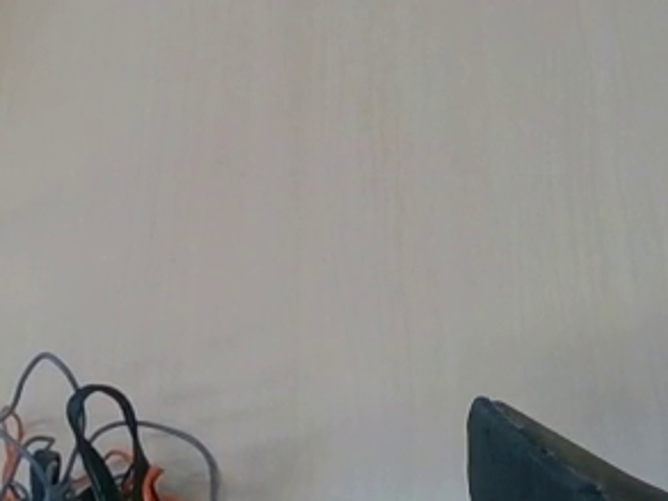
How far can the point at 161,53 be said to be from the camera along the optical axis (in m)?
0.414

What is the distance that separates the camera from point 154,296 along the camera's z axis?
1.158 feet

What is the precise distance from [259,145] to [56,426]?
0.458 ft

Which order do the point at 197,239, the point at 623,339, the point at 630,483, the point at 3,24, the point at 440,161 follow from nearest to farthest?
the point at 630,483 < the point at 623,339 < the point at 440,161 < the point at 197,239 < the point at 3,24

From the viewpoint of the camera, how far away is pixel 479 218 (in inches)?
11.30

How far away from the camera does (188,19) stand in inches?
16.21

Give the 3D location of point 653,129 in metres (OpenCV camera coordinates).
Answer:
(0.089, -0.034, 0.269)

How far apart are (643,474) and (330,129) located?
16.6 cm

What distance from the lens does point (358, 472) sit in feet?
0.898

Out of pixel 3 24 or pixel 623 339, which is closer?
pixel 623 339

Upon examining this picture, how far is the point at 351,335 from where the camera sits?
0.969ft

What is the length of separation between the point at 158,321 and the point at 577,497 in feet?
0.856

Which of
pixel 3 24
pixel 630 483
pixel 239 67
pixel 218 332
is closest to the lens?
pixel 630 483

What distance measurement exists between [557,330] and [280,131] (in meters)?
0.141

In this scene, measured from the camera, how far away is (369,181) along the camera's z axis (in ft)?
1.039

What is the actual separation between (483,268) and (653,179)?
0.173 feet

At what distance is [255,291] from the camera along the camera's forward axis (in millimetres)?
325

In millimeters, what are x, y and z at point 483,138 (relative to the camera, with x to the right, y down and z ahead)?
(47, -35, 299)

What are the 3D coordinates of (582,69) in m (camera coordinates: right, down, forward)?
(0.075, -0.055, 0.289)

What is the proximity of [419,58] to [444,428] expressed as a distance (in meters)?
0.134

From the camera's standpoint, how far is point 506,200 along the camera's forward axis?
0.285 meters

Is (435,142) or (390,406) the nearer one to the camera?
(390,406)

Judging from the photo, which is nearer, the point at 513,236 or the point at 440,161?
the point at 513,236
